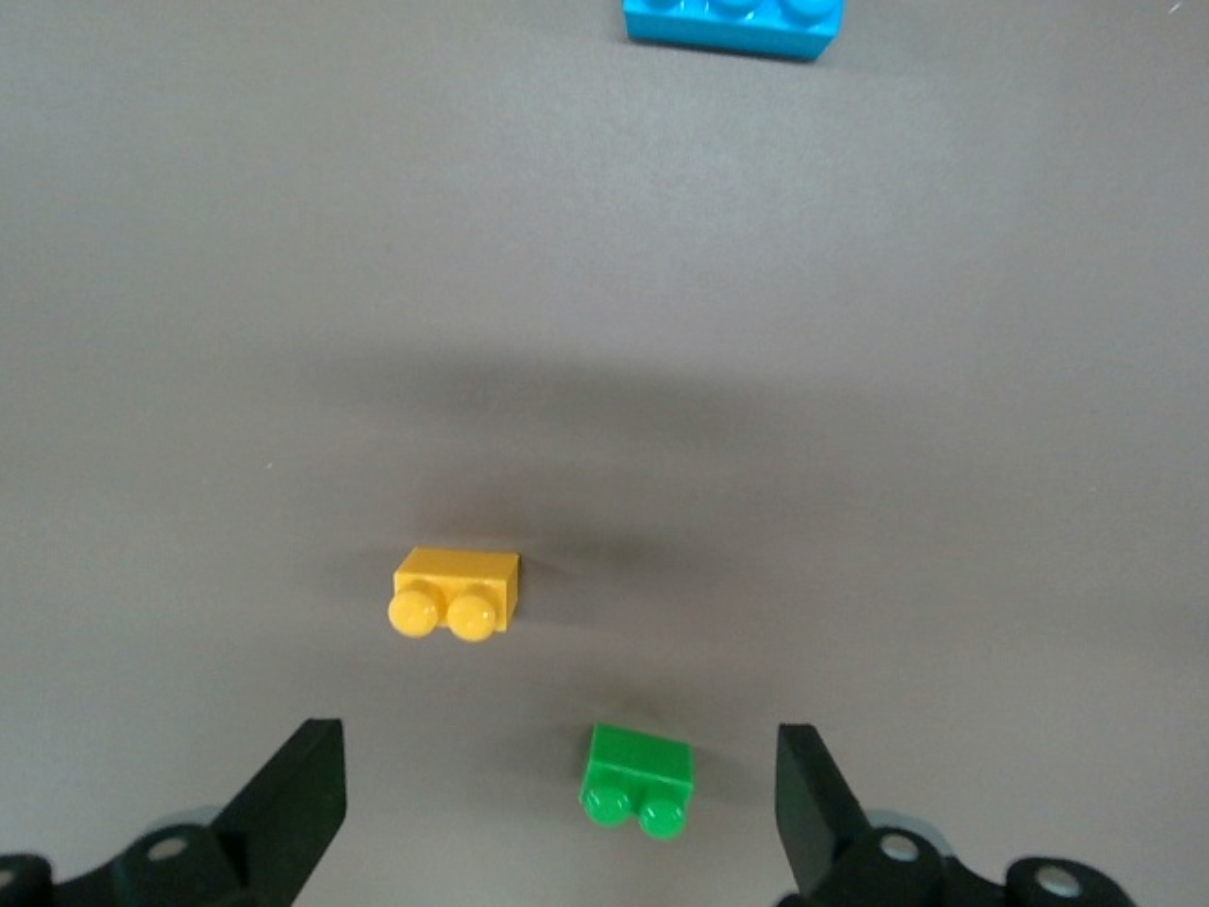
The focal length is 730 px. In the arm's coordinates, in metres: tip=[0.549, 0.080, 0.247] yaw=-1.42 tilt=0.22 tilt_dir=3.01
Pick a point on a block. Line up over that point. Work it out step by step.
Block: pixel (459, 590)
Spot straight below the gripper: (619, 436)
Error right in the picture: about -0.086 m
Error up in the picture: about -0.074 m
Picture right, in the arm's axes = (cos(yaw), sin(yaw)) = (cos(-1.42), sin(-1.42)) = (0.150, -0.989)
Picture up, in the arm's axes = (-sin(yaw), cos(yaw)) = (0.989, 0.150)
Move = error right * picture right + error up * picture up = -0.086 * (0.150, -0.989) + (-0.074) * (0.989, 0.150) = (-0.086, 0.074) m
Goal = tip + move = (0.549, 0.080) + (-0.086, 0.074) = (0.463, 0.154) m
Length of the move = sqrt((-0.086)^2 + 0.074^2) = 0.113 m
Lined up already (within 0.02 m)? 0.113 >= 0.02, so no
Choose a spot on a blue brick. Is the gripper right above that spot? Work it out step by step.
Blue brick: pixel (800, 29)
Spot straight below the gripper: (619, 436)
Error right in the picture: about 0.084 m
Error up in the picture: about 0.193 m
Picture right, in the arm's axes = (cos(yaw), sin(yaw)) = (cos(-1.42), sin(-1.42)) = (0.150, -0.989)
Picture up, in the arm's axes = (-sin(yaw), cos(yaw)) = (0.989, 0.150)
Move = error right * picture right + error up * picture up = 0.084 * (0.150, -0.989) + 0.193 * (0.989, 0.150) = (0.203, -0.054) m
Goal = tip + move = (0.549, 0.080) + (0.203, -0.054) = (0.752, 0.026) m
Length of the move = sqrt(0.203^2 + (-0.054)^2) = 0.210 m
Lined up (within 0.02 m)? 0.210 >= 0.02, so no
